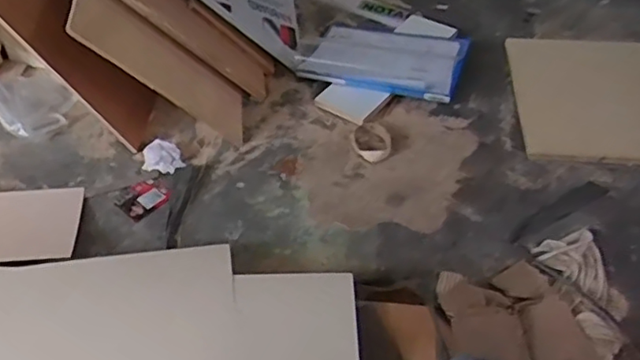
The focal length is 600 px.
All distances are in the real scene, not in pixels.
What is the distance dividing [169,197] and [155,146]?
12.9 centimetres

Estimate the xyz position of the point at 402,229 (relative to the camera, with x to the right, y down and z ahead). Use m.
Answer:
(0.150, 0.091, 1.101)

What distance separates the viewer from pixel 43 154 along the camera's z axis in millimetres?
1211

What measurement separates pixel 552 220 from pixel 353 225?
1.178 ft

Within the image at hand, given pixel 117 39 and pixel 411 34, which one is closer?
pixel 117 39

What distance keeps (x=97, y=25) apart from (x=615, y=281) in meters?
0.979

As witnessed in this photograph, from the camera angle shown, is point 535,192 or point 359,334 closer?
point 359,334

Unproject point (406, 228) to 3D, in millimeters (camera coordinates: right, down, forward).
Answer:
(157, 89, 1102)

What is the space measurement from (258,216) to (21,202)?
0.436m

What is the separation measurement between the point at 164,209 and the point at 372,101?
19.85 inches

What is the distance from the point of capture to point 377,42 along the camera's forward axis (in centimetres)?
140.2

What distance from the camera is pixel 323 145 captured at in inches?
49.12

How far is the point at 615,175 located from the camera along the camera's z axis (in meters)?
1.140

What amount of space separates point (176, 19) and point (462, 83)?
1.988 ft

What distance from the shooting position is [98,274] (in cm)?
96.5

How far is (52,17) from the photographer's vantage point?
3.498ft

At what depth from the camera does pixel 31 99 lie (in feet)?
4.423

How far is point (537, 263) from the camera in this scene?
1033 millimetres

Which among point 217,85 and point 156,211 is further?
point 217,85

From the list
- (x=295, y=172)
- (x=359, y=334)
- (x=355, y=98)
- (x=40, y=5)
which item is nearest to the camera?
(x=359, y=334)

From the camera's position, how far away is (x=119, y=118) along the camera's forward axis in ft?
3.932

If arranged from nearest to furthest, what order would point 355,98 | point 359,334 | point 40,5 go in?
point 359,334, point 40,5, point 355,98

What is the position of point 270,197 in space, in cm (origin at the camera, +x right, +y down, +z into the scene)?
(-9.5, 3.3, 116.0)
